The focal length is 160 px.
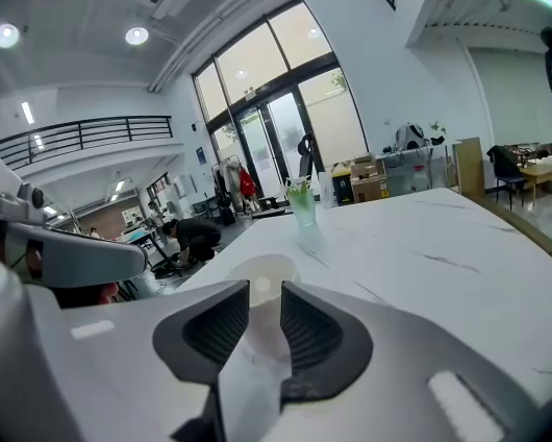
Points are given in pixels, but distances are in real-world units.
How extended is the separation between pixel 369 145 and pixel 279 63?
94.05 inches

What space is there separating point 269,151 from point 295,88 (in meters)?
1.437

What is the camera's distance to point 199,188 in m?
4.253

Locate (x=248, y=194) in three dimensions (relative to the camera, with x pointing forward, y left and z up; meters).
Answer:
(3.330, 0.598, 0.574)

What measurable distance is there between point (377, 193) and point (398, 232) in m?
1.940

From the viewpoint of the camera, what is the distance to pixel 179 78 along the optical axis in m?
2.916

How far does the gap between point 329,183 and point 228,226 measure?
7.773 ft

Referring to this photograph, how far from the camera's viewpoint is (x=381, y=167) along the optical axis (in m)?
1.910

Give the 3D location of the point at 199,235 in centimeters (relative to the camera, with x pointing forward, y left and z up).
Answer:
(208.1, 107.9, -21.4)

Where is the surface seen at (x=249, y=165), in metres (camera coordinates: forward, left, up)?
(3.610, 0.638, 1.349)

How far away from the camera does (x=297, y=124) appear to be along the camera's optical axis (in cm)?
277.6

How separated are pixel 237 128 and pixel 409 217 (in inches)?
154.35

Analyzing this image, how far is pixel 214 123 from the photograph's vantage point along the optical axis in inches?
136.06

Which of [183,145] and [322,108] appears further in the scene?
[183,145]

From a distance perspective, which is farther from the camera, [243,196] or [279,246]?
[243,196]

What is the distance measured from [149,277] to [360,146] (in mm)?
4415

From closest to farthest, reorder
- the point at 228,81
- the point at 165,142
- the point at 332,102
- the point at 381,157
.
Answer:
1. the point at 381,157
2. the point at 332,102
3. the point at 228,81
4. the point at 165,142

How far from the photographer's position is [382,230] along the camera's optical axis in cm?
32.3

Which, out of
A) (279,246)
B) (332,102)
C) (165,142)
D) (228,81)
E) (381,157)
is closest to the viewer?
(279,246)

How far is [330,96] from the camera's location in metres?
2.262

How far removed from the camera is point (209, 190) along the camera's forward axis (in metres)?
4.067

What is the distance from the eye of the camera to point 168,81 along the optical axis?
2.985 m

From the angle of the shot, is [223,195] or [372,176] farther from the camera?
[223,195]
